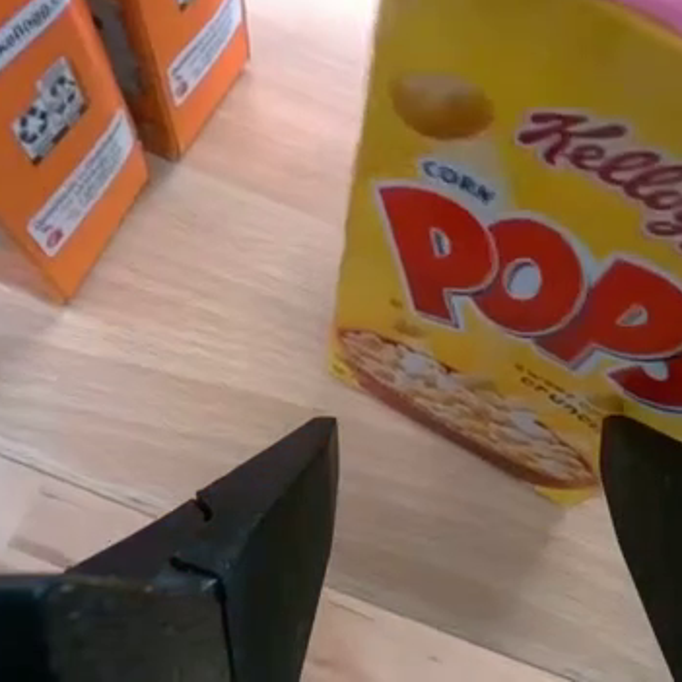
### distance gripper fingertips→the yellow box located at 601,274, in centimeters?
The yellow box located at 601,274 is 4.3cm away.

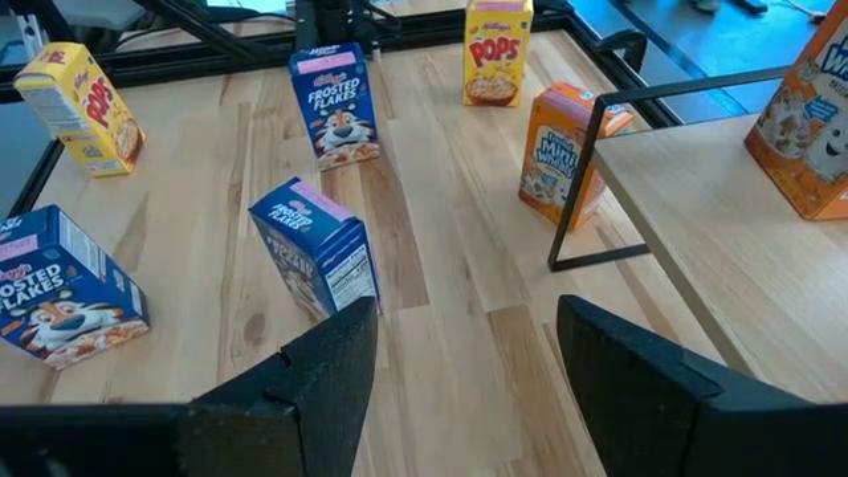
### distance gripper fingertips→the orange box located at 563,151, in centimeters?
The orange box located at 563,151 is 30.5cm away.

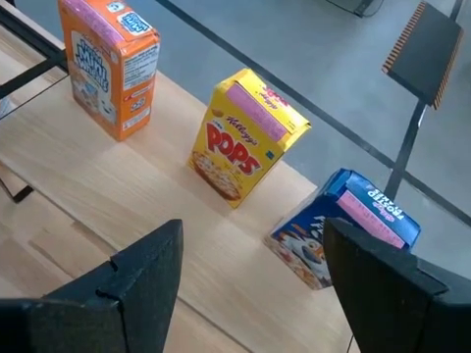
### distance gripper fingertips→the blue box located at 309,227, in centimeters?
The blue box located at 309,227 is 16.7cm away.

